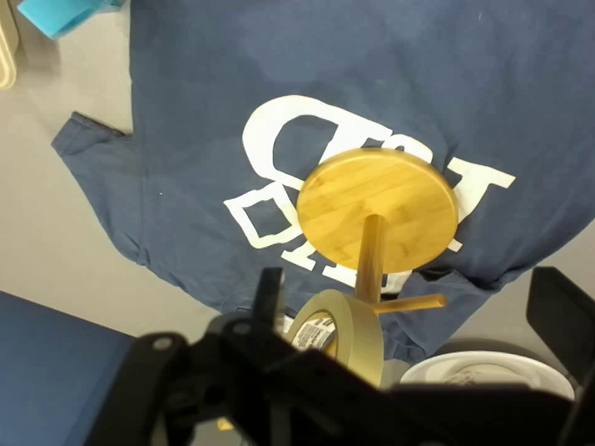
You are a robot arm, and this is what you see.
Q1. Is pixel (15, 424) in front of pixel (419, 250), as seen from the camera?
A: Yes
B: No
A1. B: No

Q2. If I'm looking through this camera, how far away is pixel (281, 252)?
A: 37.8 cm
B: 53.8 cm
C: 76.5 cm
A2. B: 53.8 cm

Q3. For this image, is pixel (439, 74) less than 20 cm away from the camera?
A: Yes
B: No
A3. B: No

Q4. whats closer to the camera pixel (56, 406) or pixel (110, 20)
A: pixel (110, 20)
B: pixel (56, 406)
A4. A: pixel (110, 20)

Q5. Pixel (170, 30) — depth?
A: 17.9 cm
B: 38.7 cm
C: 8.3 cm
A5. B: 38.7 cm

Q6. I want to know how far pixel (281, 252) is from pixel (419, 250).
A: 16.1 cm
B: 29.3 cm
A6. A: 16.1 cm

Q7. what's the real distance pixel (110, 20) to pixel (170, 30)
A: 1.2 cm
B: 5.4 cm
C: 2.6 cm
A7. B: 5.4 cm

